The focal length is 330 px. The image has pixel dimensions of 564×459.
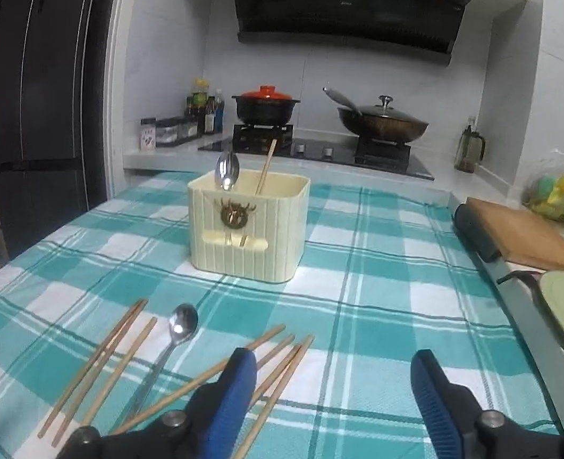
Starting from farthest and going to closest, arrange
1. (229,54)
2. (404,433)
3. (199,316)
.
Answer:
(229,54), (199,316), (404,433)

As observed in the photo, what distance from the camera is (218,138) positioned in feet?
4.31

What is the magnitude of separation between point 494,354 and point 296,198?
0.32m

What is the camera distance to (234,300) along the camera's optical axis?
41.5 cm

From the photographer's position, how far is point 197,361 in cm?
31.3

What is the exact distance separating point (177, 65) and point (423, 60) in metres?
1.02

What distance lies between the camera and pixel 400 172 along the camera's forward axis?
0.93 meters

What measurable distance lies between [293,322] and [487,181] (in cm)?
100.5

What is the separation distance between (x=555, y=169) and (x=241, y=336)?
3.022ft

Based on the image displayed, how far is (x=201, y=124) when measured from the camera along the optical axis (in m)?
1.33

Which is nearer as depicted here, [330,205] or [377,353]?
[377,353]

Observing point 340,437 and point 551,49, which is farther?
point 551,49

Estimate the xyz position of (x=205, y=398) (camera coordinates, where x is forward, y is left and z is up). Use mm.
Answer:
(83, 23, -47)

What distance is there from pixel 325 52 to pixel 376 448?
55.78 inches

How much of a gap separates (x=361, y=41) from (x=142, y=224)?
1111 millimetres

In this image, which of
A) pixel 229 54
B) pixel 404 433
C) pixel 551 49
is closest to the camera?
pixel 404 433

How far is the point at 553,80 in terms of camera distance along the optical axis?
0.66 meters

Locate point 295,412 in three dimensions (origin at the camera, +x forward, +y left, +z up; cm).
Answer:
(25.9, -0.8, -16.2)

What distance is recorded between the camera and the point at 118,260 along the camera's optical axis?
490mm

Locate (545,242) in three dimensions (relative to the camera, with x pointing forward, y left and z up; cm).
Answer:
(46.8, -48.9, -1.0)

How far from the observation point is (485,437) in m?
0.06

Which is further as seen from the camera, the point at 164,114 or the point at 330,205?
the point at 164,114

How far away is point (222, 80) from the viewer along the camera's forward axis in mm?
1413
